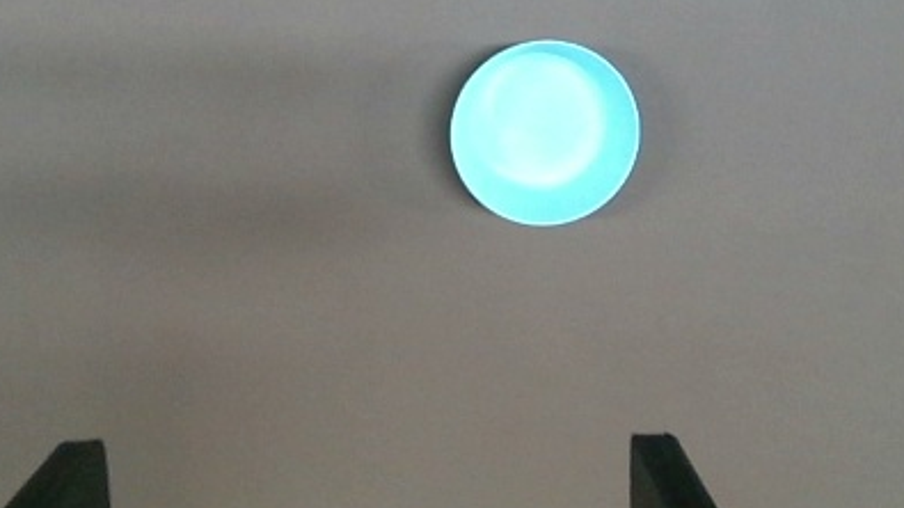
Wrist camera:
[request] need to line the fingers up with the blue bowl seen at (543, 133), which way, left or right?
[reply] right
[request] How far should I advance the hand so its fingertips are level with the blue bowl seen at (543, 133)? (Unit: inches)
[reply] 16.9 in
